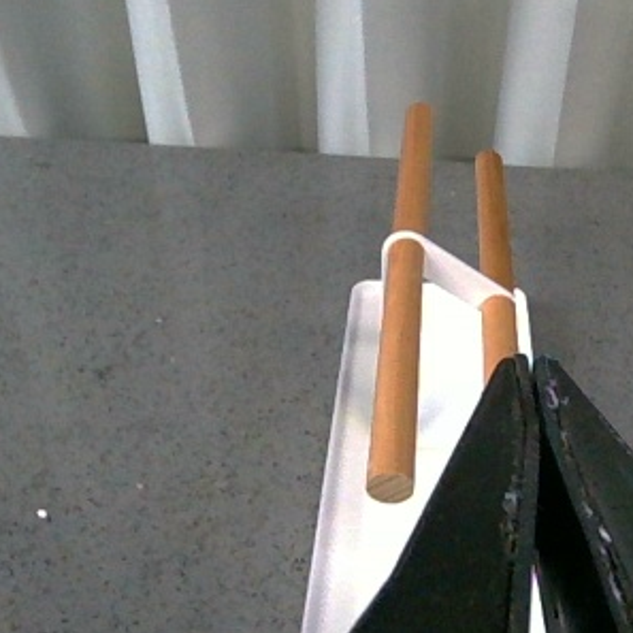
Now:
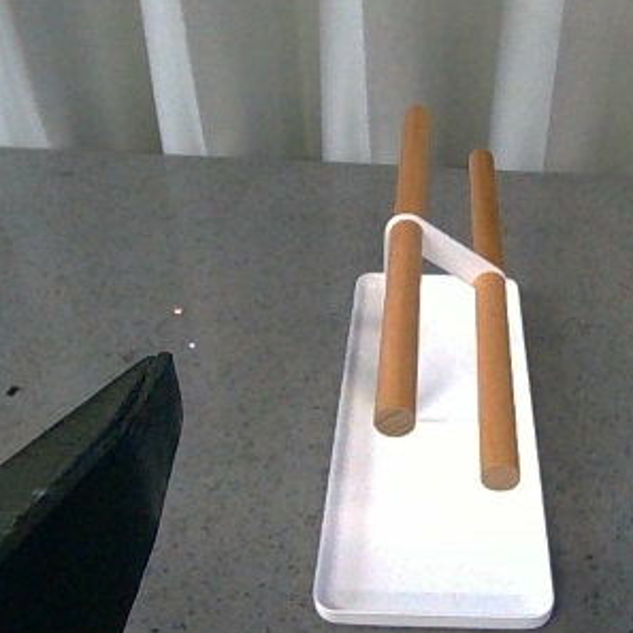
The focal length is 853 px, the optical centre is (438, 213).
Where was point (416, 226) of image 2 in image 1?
[417, 246]
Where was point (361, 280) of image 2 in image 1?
[356, 288]
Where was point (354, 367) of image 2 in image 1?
[348, 387]
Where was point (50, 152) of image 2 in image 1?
[27, 141]
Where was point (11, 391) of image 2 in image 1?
out of view
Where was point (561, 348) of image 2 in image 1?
[572, 366]
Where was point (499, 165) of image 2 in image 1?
[507, 161]
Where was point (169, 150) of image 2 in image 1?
[154, 139]
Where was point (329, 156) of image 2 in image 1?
[324, 147]
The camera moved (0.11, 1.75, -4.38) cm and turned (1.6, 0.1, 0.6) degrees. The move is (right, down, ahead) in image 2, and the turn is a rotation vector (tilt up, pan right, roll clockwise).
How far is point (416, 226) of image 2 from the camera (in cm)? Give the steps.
Match in image 1: (417, 246)
Lens distortion: small
With the camera's turn undone = (417, 246) rotated by (-1.6, -0.1, -0.6) degrees = (416, 270)
Shift in y = 270 - 226 = 44 px
Pixels from centre = 270 - 213 = 57 px
Depth = (focal length · move down - pixels from centre · move ahead) / shift = (853 · 1.75 - 57 · (-4.38)) / 44 = (1492.75 - (-249.66)) / 44 = 1742.41 / 44 = 39.6 cm
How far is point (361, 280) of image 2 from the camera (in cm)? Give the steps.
Match in image 1: (356, 288)
Lens distortion: small
With the camera's turn undone = (356, 288) rotated by (-1.6, -0.1, -0.6) degrees = (355, 313)
Shift in y = 313 - 280 = 33 px
Pixels from centre = 313 - 213 = 100 px
Depth = (focal length · move down - pixels from centre · move ahead) / shift = (853 · 1.75 - 100 · (-4.38)) / 33 = (1492.75 - (-438)) / 33 = 1930.75 / 33 = 58.5 cm
